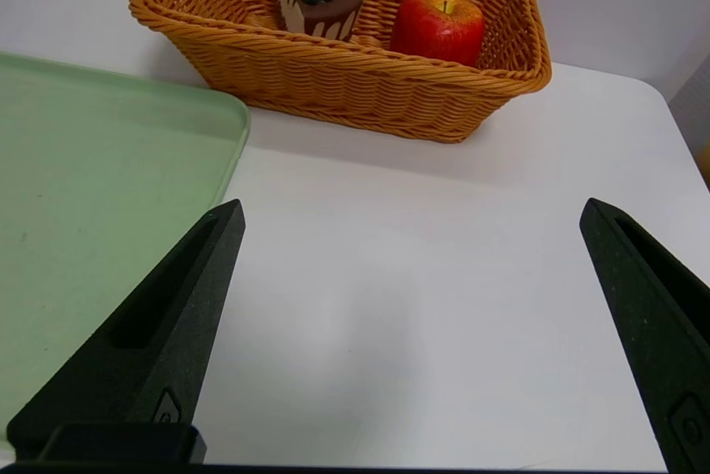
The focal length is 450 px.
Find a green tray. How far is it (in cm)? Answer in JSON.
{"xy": [87, 169], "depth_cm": 30.7}
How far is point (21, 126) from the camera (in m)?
0.321
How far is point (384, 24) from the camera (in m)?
0.437
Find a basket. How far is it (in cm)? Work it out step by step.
Pixel: (355, 85)
Edges: (190, 62), (550, 62)
Size in the image = 550 - 190 = 360 px
Actual size ~ 26.3 cm
Depth = focal length * actual size / size in the image = 450 * 26.3 / 360 = 32.9 cm
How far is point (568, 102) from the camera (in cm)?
45.2
